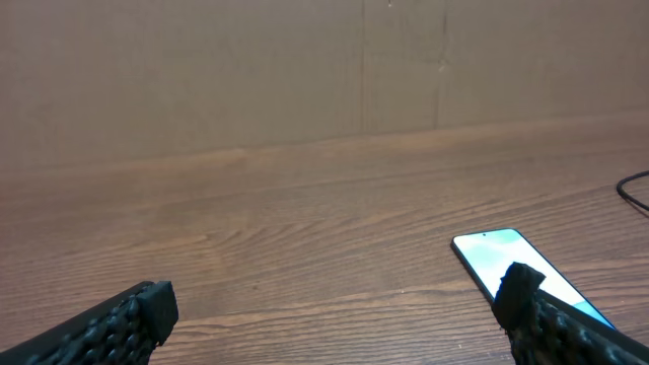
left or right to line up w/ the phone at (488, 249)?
right
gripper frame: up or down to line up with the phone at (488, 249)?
down
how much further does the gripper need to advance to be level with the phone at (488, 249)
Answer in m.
approx. 0.202 m
